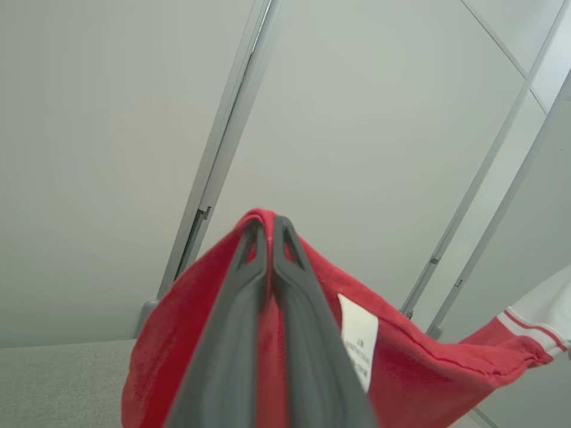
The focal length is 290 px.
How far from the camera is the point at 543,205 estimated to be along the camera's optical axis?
47.91 inches

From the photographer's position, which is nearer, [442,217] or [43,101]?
[43,101]

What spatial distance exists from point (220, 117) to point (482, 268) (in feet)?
4.364

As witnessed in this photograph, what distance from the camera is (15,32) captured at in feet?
1.313

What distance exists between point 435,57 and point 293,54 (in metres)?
0.483

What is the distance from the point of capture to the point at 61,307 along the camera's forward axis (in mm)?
592

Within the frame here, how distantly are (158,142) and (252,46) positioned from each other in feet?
0.904

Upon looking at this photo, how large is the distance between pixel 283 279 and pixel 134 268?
669 mm

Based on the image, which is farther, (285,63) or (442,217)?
(442,217)

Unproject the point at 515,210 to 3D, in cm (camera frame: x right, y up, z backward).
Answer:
(99.9, 1.4, -128.1)

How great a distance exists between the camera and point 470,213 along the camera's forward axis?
4.103 feet

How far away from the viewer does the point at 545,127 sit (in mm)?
1242

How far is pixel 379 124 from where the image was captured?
33.19 inches

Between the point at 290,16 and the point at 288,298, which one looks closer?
the point at 288,298

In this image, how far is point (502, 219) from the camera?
130.8 centimetres

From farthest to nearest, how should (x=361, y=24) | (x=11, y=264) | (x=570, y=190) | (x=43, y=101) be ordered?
(x=570, y=190), (x=361, y=24), (x=11, y=264), (x=43, y=101)

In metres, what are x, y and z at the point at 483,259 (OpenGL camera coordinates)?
(0.890, -0.205, -1.337)

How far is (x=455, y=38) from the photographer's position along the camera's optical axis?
856 millimetres

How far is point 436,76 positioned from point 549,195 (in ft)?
2.581

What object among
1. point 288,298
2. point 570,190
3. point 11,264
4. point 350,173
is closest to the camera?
point 288,298

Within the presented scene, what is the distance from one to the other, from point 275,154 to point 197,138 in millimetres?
193

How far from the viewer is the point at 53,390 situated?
314 millimetres

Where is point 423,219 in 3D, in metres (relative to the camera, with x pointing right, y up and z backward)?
(0.524, -0.019, -1.136)
